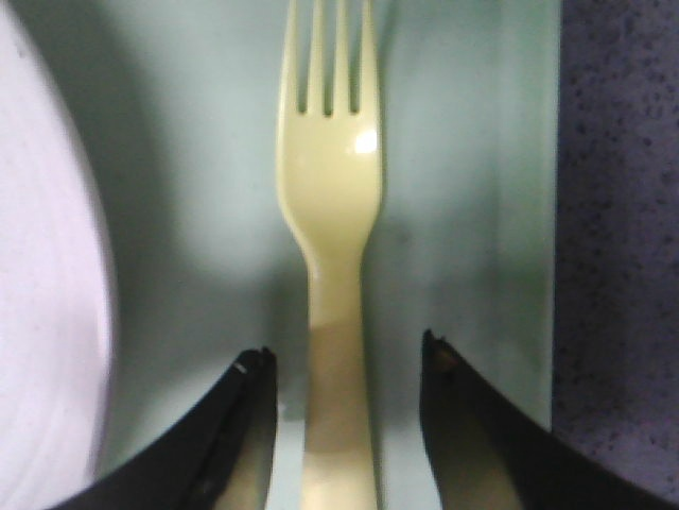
| up/down move to align with the pale yellow fork at [329, 172] (tool frame) | up by 43 millimetres |
| sideways move to the plate at [55, 286] | left by 69 millimetres |
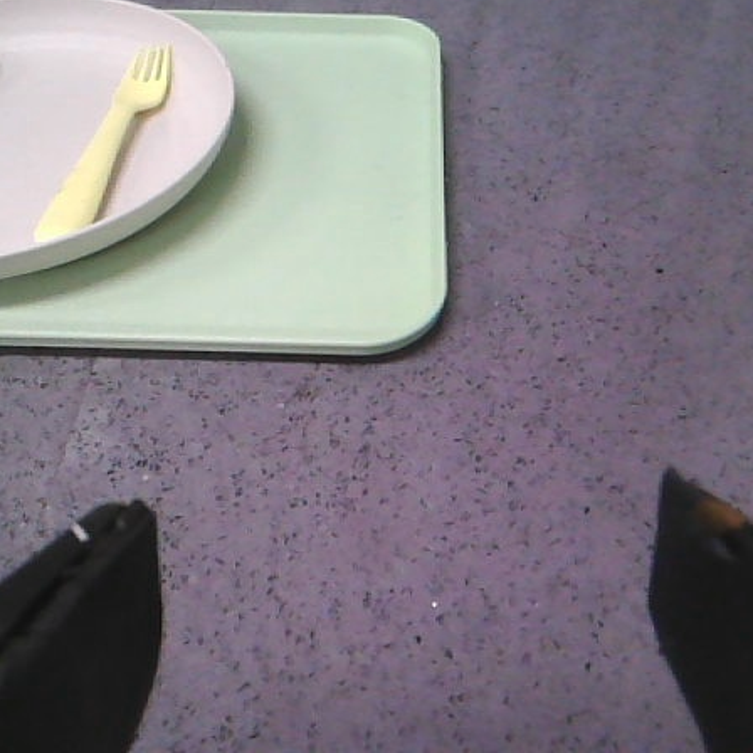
| up/down move to align with the pale yellow fork at [145, 84] (tool frame) | up by 37 millimetres |
| sideways move to the pale yellow fork at [145, 84] | left by 136 millimetres |
